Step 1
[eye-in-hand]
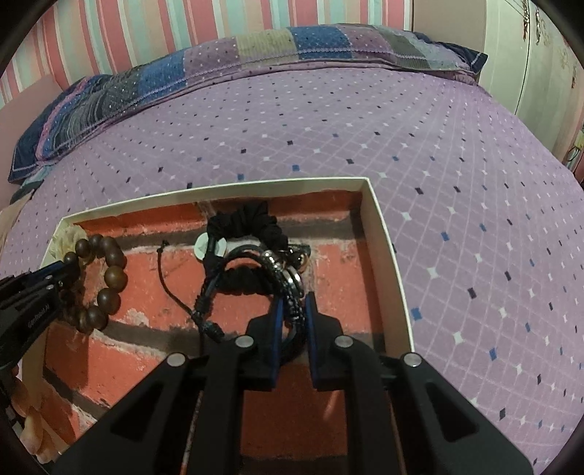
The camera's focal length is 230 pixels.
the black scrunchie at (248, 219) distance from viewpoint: 154 millimetres
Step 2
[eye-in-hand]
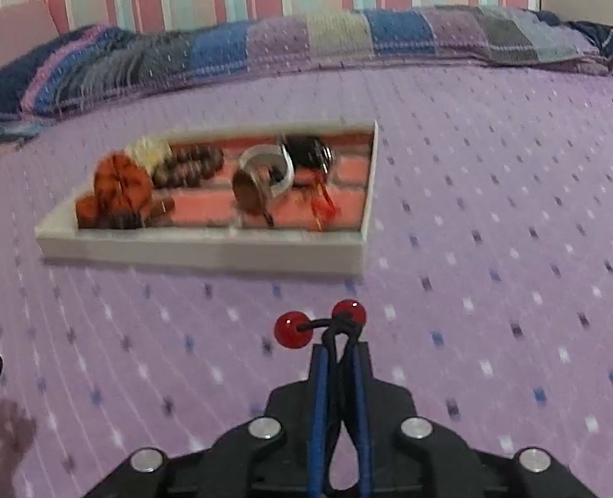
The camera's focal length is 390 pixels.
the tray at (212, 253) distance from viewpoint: 290 millimetres
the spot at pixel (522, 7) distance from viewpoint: 1256 millimetres
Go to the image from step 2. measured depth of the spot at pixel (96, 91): 979 millimetres
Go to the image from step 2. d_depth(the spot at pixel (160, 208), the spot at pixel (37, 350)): 136 millimetres
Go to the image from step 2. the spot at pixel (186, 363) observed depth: 231 millimetres
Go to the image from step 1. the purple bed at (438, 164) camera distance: 208 millimetres
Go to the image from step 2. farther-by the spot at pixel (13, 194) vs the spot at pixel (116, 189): 172 millimetres
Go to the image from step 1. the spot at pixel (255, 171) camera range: 212 millimetres
